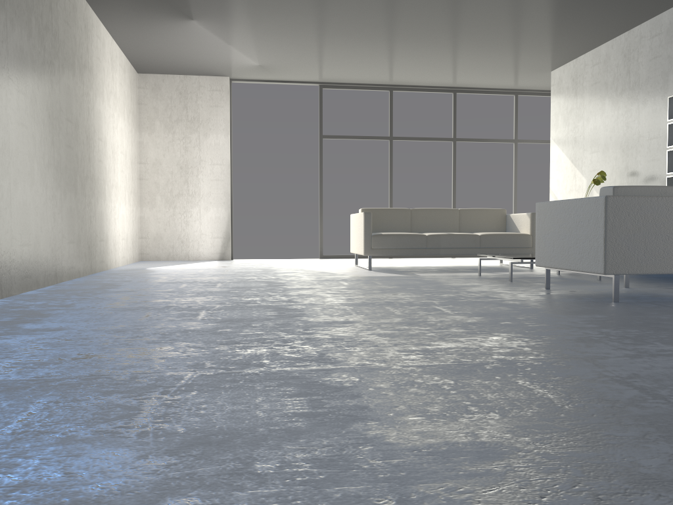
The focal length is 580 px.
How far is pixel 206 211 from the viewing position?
795cm

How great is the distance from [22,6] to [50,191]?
1.27 m

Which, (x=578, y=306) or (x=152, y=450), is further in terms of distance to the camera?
(x=578, y=306)

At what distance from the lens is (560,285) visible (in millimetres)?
4295

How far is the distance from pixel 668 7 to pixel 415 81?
339 cm

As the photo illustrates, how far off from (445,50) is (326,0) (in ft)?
6.67

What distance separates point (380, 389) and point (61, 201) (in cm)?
392

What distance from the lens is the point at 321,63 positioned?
7.31 metres

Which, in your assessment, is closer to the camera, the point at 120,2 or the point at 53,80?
the point at 53,80

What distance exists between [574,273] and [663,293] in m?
1.71

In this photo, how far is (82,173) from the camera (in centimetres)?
516

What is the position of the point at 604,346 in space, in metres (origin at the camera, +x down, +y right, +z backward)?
(0.32, 0.92, -2.01)

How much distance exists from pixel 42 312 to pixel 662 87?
568 cm

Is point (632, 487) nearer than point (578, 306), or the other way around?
point (632, 487)

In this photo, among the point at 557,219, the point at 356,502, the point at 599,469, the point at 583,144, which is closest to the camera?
the point at 356,502

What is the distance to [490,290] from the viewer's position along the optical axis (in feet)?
12.7

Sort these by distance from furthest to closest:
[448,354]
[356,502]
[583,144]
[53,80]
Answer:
[583,144] → [53,80] → [448,354] → [356,502]

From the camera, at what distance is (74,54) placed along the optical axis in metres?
4.95

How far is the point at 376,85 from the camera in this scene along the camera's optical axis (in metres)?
8.35

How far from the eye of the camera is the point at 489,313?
283 cm

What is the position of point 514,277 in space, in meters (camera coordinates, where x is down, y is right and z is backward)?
(0.22, 1.52, -4.96)

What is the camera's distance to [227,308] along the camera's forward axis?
304cm

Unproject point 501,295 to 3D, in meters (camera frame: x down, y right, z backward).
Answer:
(0.27, 1.02, -3.60)
